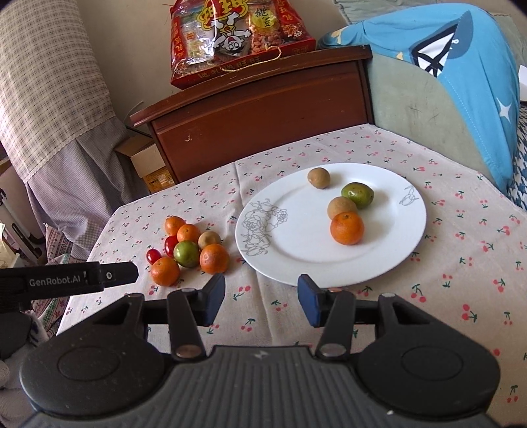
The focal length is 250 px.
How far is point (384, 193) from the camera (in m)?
0.25
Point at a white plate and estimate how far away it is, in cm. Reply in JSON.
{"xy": [284, 238], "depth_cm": 25.0}
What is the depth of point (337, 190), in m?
0.29
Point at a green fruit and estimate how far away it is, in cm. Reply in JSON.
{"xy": [357, 192], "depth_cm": 23.7}
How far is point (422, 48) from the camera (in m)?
0.21
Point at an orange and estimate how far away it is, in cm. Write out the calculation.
Pixel: (346, 229)
Edge pixels: (347, 212), (347, 245)
Span in the image = 245 − 212 = 33 px
Actual span ≈ 2.9 cm
Depth = focal length × actual span / span in the image = 250 × 2.9 / 33 = 22.0 cm
